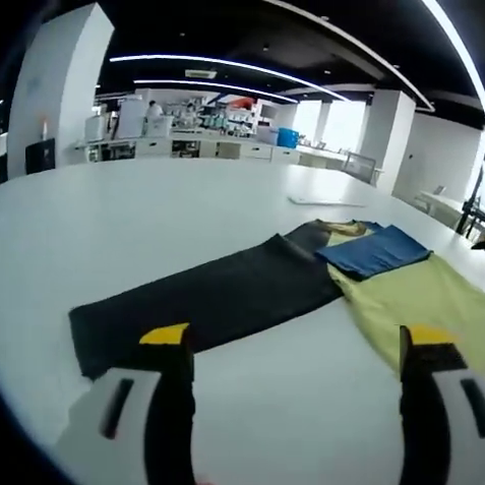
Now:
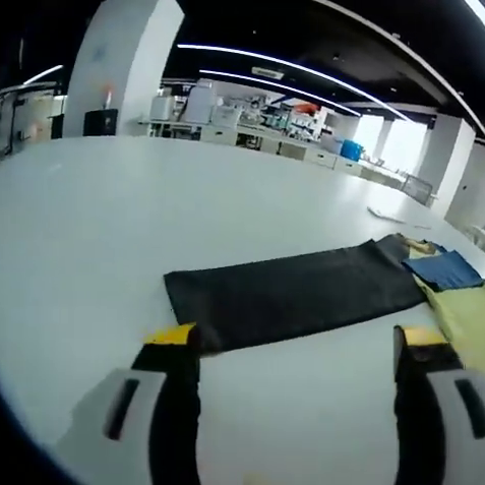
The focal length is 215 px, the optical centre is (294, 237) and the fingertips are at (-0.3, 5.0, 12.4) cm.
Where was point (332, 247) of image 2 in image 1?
[239, 249]
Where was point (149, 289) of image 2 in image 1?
[59, 329]
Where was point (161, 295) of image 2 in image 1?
[66, 334]
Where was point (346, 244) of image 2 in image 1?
[252, 243]
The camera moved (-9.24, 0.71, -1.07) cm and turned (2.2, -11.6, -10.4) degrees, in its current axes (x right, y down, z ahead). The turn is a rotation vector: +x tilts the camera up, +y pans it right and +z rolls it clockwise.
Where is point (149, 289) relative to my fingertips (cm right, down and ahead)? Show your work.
Same point in image 1: (59, 329)
Lens distortion: too large to triangulate
Depth by eye: about 15.6 cm
Right of the camera: about -12.9 cm
Down from the camera: about 4.6 cm
From the fingertips = (right, down, depth) - fingertips = (-12.9, 4.6, 15.6) - (-0.3, 5.0, 12.4) = (-12.6, -0.4, 3.2) cm
Is that point where the fingertips would close? no
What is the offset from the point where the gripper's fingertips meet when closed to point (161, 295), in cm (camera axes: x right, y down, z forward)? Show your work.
Same point in image 1: (66, 334)
Lens distortion: too large to triangulate
Depth by eye: about 15.6 cm
Right of the camera: about -11.6 cm
Down from the camera: about 5.0 cm
From the fingertips = (right, down, depth) - fingertips = (-11.6, 5.0, 15.6) - (-0.3, 5.0, 12.4) = (-11.3, 0.0, 3.2) cm
Is that point where the fingertips would close? no
